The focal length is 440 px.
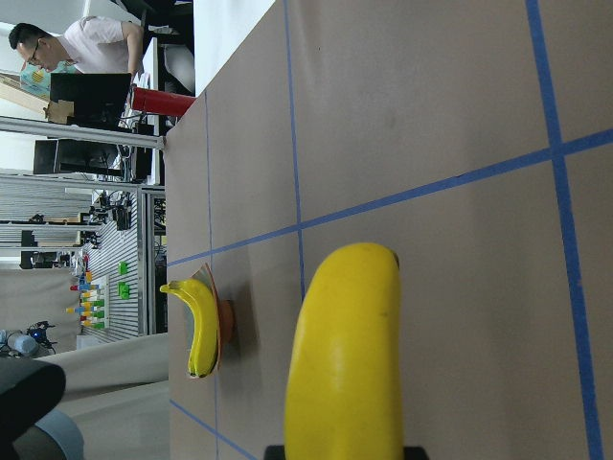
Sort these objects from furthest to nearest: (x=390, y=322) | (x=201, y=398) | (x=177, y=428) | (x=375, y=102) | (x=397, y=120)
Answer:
(x=177, y=428) > (x=201, y=398) > (x=375, y=102) > (x=397, y=120) > (x=390, y=322)

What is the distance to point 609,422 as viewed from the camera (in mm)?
314

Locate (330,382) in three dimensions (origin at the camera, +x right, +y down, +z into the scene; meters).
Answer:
(0.007, 0.047, 0.135)

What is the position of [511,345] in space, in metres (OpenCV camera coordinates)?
(0.176, 0.100, 0.379)

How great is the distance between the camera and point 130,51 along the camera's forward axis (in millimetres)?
2343

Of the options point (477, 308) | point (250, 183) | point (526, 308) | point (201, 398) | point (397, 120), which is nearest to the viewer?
point (526, 308)

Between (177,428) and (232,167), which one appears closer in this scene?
(232,167)

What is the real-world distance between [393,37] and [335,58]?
115mm

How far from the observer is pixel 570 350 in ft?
1.109

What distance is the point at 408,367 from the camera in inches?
19.05

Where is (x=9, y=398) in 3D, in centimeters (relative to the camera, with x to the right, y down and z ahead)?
(-11.0, 6.3, 16.2)

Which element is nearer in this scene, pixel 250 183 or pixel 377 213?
pixel 377 213

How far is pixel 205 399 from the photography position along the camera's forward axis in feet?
3.382

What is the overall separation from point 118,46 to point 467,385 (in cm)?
261.5

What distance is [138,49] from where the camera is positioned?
2.339m

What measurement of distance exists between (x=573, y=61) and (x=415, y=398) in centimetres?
35.1

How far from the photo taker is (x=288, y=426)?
13.9cm

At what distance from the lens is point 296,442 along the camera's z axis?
13.6cm

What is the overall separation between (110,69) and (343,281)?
276.5cm

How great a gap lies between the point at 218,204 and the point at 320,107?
42.6cm

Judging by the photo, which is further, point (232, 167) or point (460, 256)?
point (232, 167)

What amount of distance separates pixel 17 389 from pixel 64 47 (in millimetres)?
2826

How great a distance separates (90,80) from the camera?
191.0cm
